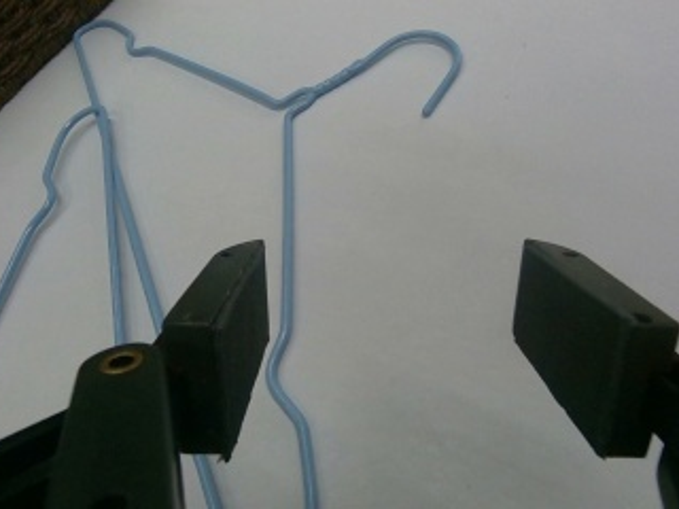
Please compute the straight-line distance between pixel (83, 85) and pixel (342, 232). Report lengths in centimeters. 23.4
distance camera pixel (196, 344)
Report lengths in centimeters. 7.2
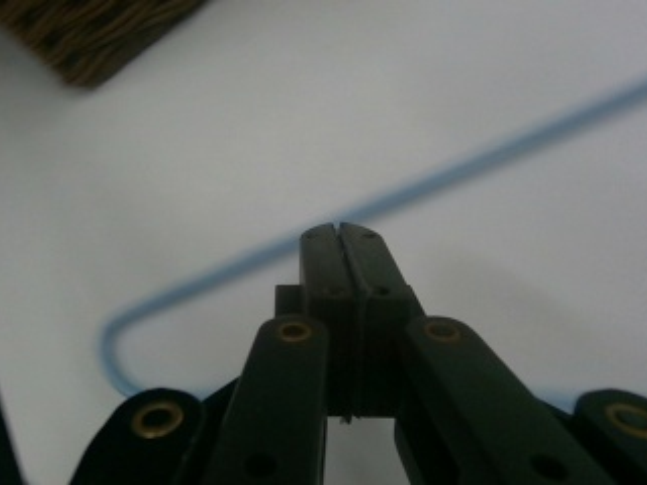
Please compute the straight-line distance between pixel (114, 328) and pixel (459, 342). Report lengths in centimeters. 13.0
distance camera pixel (364, 25)
Report lengths in centimeters. 17.4
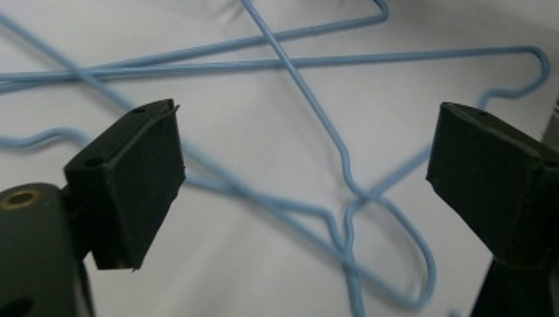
Please compute the straight-line distance between pixel (382, 273) and pixel (76, 107). Report lengths in centimeters. 19.2
distance camera pixel (382, 273)
Report lengths in centimeters. 18.6
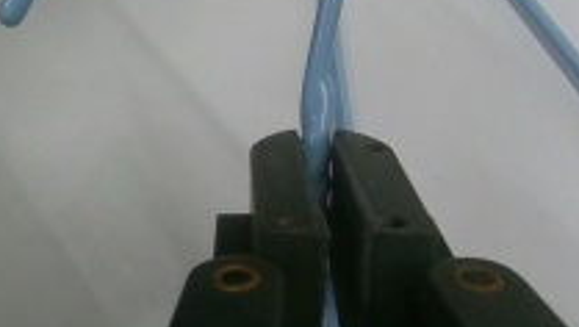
Please compute the straight-line distance between pixel (547, 139) and pixel (9, 281). Report lengths in centimeters. 16.4
distance camera pixel (458, 128)
Report lengths in centimeters. 18.7
